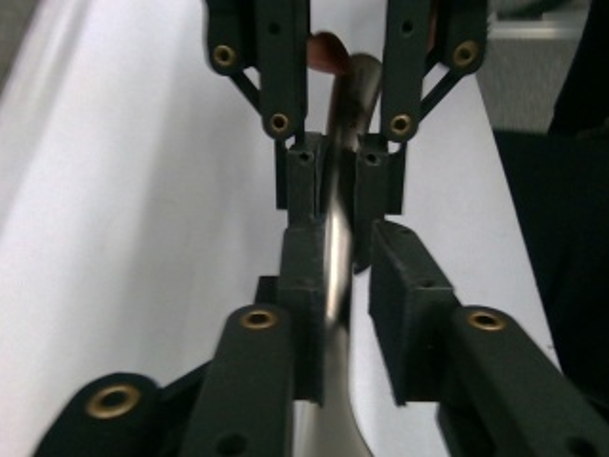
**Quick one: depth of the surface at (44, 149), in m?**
0.213

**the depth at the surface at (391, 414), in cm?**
15.1

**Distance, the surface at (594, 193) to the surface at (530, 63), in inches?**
36.9

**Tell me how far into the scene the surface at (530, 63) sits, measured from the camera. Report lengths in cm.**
104.6

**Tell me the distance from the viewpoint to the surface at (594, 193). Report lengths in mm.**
285

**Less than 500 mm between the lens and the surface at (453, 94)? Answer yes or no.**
yes

